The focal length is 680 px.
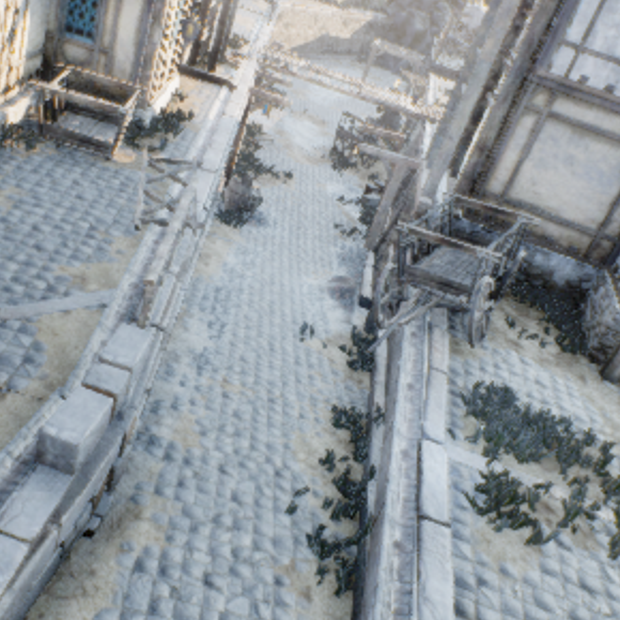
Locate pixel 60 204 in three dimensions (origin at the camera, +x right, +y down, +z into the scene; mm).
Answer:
(-4146, -1768, 11092)

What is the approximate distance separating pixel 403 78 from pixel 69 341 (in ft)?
156

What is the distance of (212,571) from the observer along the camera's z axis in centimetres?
736

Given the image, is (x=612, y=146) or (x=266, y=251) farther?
(x=266, y=251)

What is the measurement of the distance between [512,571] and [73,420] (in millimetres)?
4835

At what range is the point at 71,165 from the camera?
1245 cm

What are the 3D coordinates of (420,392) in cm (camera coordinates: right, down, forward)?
(152, 113, 972)

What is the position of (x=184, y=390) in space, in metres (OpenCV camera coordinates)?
(-1.98, 1.23, 10.66)

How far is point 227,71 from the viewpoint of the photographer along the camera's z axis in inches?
879

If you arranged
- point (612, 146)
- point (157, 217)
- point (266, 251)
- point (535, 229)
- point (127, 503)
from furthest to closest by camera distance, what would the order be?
point (266, 251)
point (535, 229)
point (612, 146)
point (157, 217)
point (127, 503)

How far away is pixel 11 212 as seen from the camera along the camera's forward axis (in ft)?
34.0

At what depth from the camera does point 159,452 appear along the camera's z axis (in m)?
8.98

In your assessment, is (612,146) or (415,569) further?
(612,146)

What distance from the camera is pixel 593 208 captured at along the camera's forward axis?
13379mm

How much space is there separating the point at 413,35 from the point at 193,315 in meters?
44.4

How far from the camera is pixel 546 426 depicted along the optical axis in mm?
9824

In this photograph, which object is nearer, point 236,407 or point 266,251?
point 236,407

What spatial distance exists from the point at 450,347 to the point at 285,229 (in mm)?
10924

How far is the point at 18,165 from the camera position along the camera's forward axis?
11.8m

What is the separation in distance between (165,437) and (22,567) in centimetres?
370

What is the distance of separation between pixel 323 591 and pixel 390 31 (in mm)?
52071

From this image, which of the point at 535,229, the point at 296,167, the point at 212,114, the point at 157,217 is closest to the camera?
the point at 157,217

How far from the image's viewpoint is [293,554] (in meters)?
8.04
